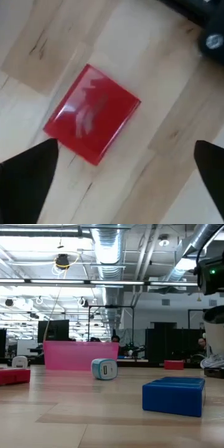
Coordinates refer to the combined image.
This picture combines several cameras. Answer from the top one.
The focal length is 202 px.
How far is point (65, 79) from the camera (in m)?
0.162
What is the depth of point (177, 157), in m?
0.167
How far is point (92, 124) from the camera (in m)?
0.141
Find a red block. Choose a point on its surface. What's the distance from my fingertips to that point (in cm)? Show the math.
Where the fingertips would meet: at (128, 147), depth ≈ 10.9 cm
Red block: at (92, 115), depth ≈ 14.0 cm
Ahead = object depth − fingertip depth = 14.0 − 10.9 = 3.1 cm
Right of the fingertips ≈ -2.1 cm
Down from the fingertips ≈ -1.7 cm
Straight-line distance = √(ahead² + right² + down²) = √(3.1² + (-2.1)² + (-1.7)²) = 4.1 cm
